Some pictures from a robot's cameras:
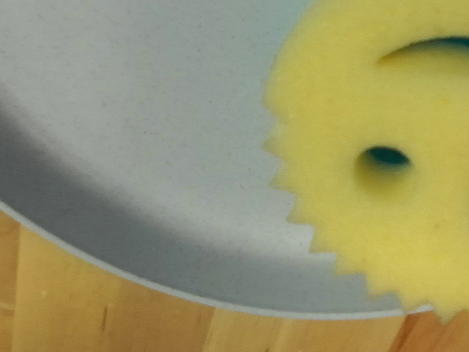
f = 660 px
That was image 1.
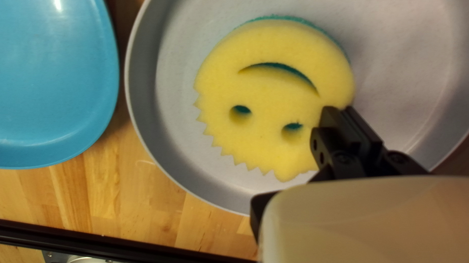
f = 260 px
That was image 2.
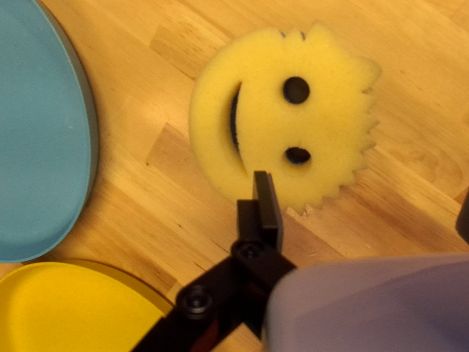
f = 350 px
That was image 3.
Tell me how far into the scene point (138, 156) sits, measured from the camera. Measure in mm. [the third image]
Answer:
approximately 259 mm
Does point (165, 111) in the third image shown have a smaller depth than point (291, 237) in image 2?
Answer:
nope
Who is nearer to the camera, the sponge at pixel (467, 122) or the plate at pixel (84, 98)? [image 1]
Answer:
the sponge
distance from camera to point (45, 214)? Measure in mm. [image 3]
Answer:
approximately 298 mm
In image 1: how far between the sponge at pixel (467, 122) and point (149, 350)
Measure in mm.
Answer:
approximately 171 mm
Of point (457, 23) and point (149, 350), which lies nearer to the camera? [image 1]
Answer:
point (457, 23)
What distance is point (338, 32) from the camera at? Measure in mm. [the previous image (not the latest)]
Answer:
approximately 174 mm
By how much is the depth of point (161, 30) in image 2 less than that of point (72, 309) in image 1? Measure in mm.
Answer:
90 mm
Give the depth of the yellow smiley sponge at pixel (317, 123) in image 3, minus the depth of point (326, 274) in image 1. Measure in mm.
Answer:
-42 mm
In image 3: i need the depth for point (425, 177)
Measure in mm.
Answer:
approximately 208 mm
